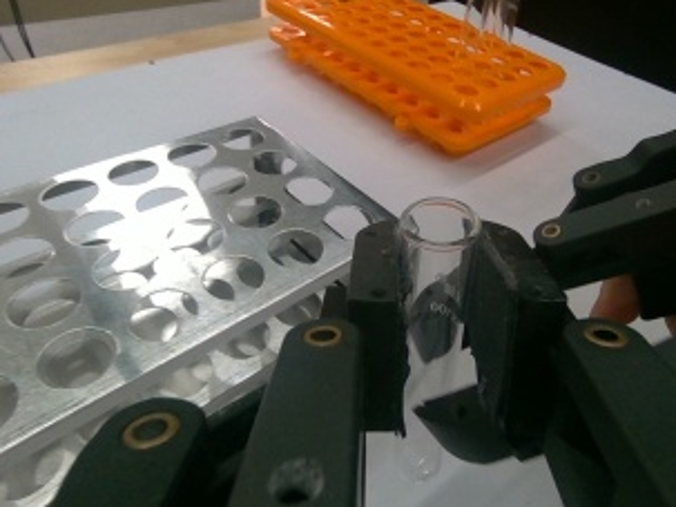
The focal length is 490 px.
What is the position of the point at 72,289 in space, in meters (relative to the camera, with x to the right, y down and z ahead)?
(-0.077, 0.010, 0.148)

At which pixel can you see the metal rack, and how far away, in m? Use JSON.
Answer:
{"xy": [112, 278], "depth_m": 0.152}

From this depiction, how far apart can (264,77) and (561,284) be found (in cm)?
34.9

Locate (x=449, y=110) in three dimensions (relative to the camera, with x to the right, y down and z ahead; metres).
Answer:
(0.075, -0.096, 0.320)

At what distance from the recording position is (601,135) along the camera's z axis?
381mm

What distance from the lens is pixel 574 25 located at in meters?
1.016

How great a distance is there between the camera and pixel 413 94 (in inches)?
14.28

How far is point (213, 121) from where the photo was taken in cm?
36.3

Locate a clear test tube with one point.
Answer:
[438, 226]

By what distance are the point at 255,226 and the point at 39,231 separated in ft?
0.224

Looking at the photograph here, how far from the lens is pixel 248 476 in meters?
0.051

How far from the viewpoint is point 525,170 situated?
1.109 ft

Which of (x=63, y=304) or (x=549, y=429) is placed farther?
(x=63, y=304)

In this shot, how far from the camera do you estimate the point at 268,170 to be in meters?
0.207

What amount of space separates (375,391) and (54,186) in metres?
0.155

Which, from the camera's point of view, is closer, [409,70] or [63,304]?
[63,304]

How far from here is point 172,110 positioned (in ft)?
1.220

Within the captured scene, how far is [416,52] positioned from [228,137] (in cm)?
21.2
